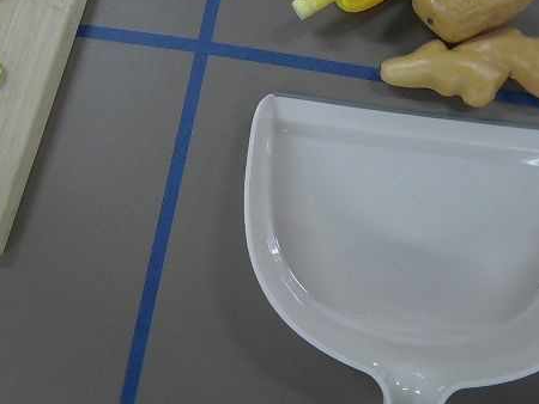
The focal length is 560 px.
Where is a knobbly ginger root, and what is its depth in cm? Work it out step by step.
Pixel: (471, 72)
Opposite edges: (481, 34), (484, 104)
Size in the image = √((484 − 481)² + (104 − 34)²) = 70 px
Actual size ≈ 4.6 cm
Depth = focal length × actual size / size in the image = 560 × 4.6 / 70 = 36.8 cm
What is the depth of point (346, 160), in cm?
39.2
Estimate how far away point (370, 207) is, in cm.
38.5
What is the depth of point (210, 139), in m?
0.405
